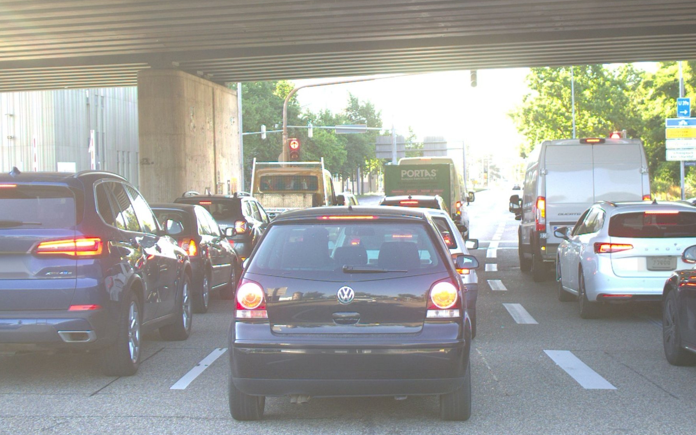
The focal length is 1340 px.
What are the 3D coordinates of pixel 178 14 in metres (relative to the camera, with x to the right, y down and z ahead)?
(-3.27, -3.88, 25.70)

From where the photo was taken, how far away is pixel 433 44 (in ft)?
110

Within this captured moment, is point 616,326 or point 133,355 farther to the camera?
point 616,326

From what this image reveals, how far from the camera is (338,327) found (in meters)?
8.47

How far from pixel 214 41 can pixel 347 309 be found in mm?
23144

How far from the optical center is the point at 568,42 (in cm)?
3351

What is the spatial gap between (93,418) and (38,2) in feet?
52.8

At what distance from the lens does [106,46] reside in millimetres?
31634

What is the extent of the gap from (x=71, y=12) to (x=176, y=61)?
9.92m

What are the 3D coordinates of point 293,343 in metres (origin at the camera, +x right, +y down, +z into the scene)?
(-0.35, 0.79, 8.47)

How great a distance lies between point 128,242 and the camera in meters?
11.0

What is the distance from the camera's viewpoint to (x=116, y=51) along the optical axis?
3265 cm

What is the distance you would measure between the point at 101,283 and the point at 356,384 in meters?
2.97

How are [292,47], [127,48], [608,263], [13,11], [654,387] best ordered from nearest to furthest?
[654,387] → [608,263] → [13,11] → [127,48] → [292,47]

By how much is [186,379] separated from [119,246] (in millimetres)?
1272

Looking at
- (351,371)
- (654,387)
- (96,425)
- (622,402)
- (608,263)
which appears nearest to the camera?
(351,371)

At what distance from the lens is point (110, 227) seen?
432 inches

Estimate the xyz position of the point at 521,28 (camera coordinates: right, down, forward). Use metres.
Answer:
(3.91, -4.23, 30.19)

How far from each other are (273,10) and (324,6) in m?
1.10

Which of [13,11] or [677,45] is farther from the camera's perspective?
[677,45]

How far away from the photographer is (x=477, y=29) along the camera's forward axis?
1161 inches

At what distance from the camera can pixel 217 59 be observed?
3480cm

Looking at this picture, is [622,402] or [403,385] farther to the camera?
[622,402]
